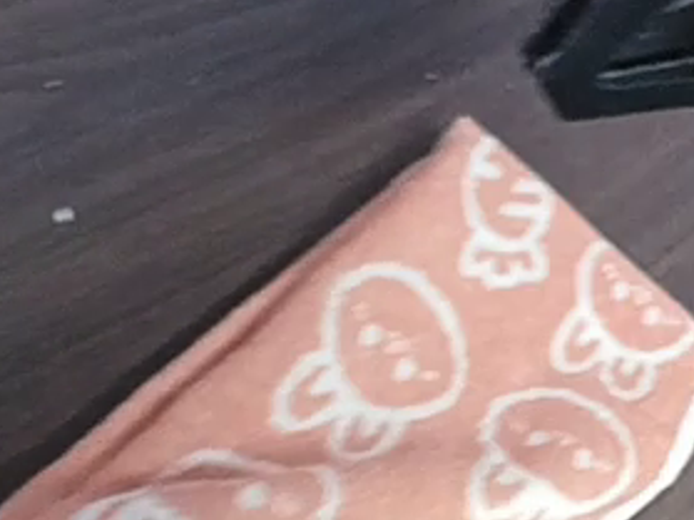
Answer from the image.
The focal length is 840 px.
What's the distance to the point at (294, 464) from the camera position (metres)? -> about 0.224 m
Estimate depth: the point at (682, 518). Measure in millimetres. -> about 261 mm
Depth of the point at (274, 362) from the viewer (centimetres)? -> about 23.4 cm
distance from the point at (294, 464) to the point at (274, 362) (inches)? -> about 1.2 in
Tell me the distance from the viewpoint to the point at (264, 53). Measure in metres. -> about 0.309 m
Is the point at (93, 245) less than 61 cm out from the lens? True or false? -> true
